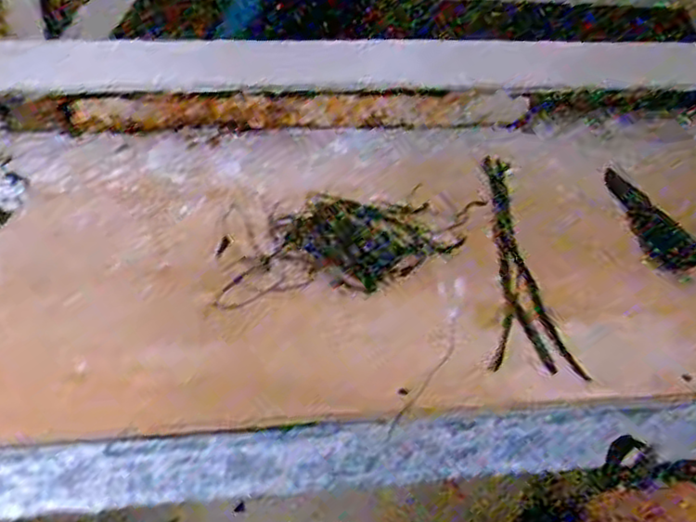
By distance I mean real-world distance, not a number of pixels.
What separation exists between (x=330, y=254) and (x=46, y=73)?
0.514 meters

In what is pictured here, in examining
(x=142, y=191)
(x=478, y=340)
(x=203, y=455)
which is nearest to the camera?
(x=203, y=455)

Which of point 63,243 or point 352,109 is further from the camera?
point 352,109

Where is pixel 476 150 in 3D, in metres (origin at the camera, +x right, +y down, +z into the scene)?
(0.151, -0.129, 0.842)

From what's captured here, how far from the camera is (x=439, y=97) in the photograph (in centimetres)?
86.2

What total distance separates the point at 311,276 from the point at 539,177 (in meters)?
0.334

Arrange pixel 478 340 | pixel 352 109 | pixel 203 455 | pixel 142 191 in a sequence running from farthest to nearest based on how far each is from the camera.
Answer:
pixel 352 109, pixel 142 191, pixel 478 340, pixel 203 455

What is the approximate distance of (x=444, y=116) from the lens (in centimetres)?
86.0

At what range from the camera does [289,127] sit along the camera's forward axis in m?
0.857

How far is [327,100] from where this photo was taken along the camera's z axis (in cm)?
85.2

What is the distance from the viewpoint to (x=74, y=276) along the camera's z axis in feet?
2.016

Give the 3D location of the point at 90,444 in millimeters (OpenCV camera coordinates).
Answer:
(-184, 131, 513)

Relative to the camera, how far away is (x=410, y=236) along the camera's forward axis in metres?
0.691

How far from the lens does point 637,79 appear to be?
761 millimetres

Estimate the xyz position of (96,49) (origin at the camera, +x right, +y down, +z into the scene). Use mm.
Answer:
(-328, -275, 935)

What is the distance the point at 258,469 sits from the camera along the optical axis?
0.549 metres

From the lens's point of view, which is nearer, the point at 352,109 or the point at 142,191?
the point at 142,191

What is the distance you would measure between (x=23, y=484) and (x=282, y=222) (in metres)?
0.314

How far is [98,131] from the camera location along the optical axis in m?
0.828

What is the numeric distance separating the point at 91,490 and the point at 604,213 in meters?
0.563

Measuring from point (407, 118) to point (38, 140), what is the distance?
0.426 m

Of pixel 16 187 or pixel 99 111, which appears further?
pixel 99 111

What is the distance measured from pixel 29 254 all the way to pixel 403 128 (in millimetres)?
442
